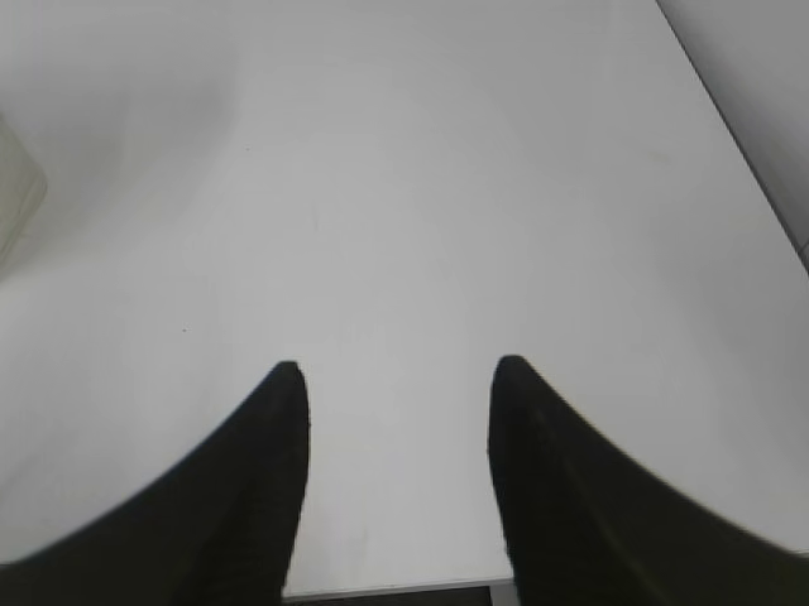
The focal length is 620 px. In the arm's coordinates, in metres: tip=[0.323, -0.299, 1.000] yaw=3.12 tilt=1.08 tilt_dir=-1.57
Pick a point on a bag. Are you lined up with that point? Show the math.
Bag: pixel (14, 190)
Where the gripper would land if lowered vertically: below the picture
Error right in the picture ~ -0.270 m
Error up in the picture ~ 0.264 m
Picture right, in the arm's axes = (cos(yaw), sin(yaw)) = (cos(3.12), sin(3.12)) = (-1.000, 0.022)
Picture up, in the arm's axes = (-sin(yaw), cos(yaw)) = (-0.022, -1.000)
Move = error right * picture right + error up * picture up = -0.270 * (-1.000, 0.022) + 0.264 * (-0.022, -1.000) = (0.264, -0.270) m
Target = tip + move = (0.323, -0.299) + (0.264, -0.270) = (0.587, -0.569) m
Distance to move = sqrt(0.264**2 + (-0.270)**2) = 0.378 m
Lined up (within 0.02 m)? 0.378 >= 0.02, so no
